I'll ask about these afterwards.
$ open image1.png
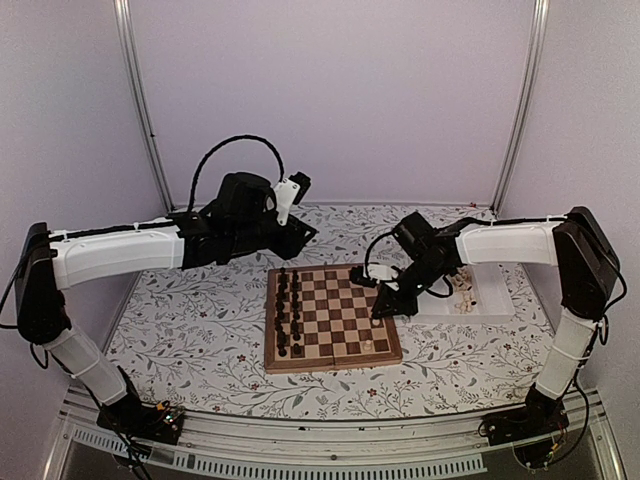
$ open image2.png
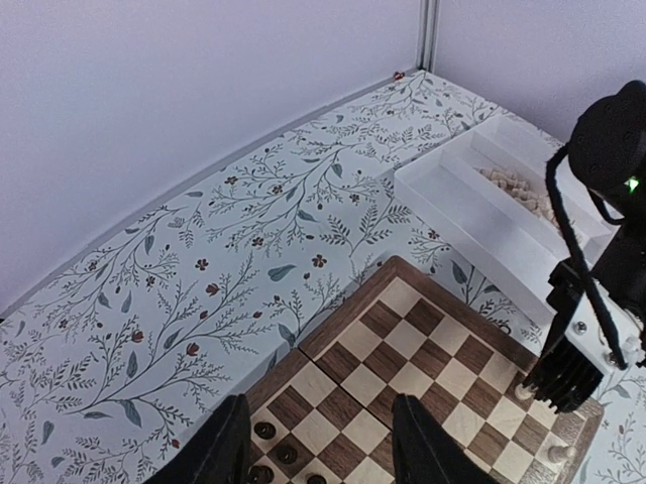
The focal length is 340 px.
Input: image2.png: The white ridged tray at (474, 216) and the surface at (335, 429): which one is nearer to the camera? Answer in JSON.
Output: {"estimate": "surface at (335, 429)"}
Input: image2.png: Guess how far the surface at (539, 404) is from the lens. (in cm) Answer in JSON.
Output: {"estimate_cm": 24.7}
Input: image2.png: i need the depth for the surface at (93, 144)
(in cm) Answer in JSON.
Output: {"estimate_cm": 37.3}
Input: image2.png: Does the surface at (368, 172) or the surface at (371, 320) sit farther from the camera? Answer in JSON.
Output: {"estimate": "surface at (368, 172)"}
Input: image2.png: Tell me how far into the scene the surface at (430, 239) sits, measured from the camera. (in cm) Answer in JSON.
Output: {"estimate_cm": 40.0}
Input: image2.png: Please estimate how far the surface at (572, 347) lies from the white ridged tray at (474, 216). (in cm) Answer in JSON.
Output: {"estimate_cm": 29.8}
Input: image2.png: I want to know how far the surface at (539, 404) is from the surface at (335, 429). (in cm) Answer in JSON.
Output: {"estimate_cm": 18.9}
